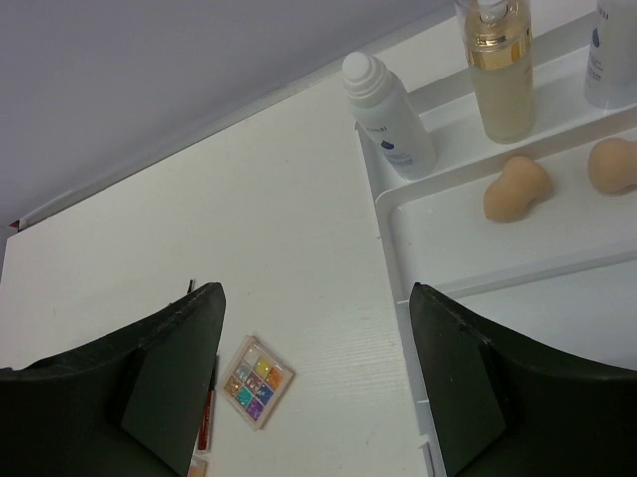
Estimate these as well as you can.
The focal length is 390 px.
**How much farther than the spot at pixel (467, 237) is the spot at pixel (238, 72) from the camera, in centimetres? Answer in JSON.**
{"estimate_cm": 16.1}

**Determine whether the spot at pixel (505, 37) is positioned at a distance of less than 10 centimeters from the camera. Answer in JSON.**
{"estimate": false}

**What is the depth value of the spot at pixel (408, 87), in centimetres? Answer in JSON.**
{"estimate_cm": 42.7}

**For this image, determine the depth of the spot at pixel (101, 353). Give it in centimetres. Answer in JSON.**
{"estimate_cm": 8.1}

